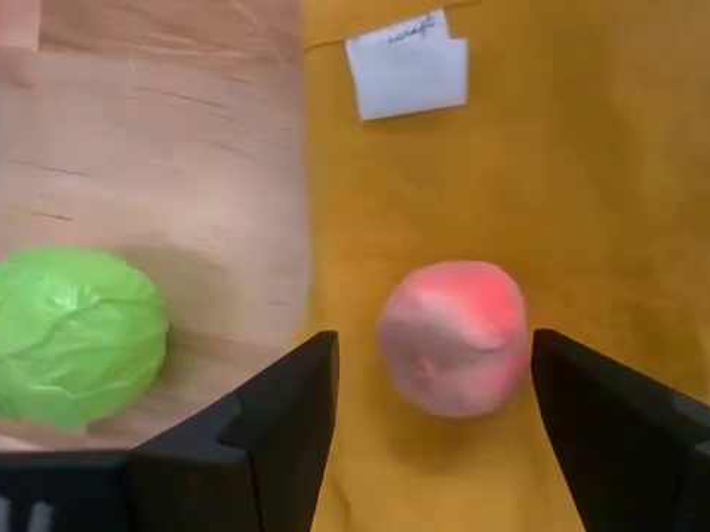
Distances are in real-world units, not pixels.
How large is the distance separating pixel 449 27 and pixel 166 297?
0.368 feet

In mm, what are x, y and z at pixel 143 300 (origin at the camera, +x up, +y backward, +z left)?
(-9, -132, 56)

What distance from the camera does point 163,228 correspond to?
15.3 centimetres

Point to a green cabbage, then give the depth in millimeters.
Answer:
(58,334), 120 millimeters

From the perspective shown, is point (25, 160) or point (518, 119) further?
point (25, 160)

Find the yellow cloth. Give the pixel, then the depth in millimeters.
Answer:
(624,177), 93 millimeters

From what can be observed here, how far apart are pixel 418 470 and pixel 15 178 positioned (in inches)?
6.24

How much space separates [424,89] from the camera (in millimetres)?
107

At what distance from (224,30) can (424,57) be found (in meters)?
0.068

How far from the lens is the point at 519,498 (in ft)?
0.356

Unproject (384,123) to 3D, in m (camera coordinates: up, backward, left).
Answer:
(0.034, -0.113, -0.007)

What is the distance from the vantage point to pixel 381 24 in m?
0.112

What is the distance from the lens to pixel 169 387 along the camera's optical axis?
15.7 cm

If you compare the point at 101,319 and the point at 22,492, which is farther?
the point at 101,319

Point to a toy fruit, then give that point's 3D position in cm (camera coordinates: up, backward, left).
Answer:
[454,337], at (-1.3, -8.8, -1.9)

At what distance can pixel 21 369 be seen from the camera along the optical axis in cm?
12.0

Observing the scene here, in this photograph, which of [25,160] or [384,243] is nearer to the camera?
[384,243]

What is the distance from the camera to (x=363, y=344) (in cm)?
11.7

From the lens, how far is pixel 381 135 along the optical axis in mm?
114

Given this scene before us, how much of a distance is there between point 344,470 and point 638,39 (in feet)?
0.368

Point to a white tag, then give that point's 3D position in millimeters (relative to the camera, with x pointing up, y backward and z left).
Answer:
[409, 67], at (45, -108, -13)
